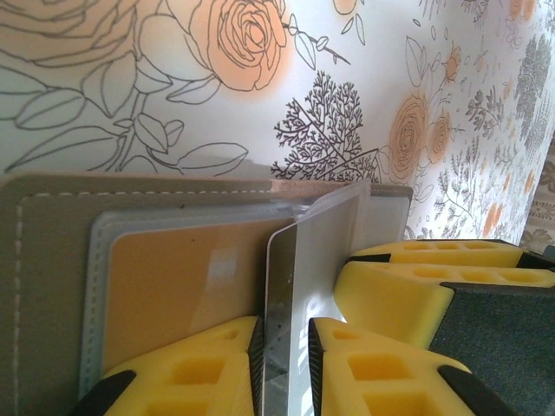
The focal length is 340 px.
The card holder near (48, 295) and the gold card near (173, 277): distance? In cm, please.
2.3 centimetres

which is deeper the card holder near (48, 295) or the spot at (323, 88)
the spot at (323, 88)

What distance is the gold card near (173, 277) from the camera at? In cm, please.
7.1 centimetres

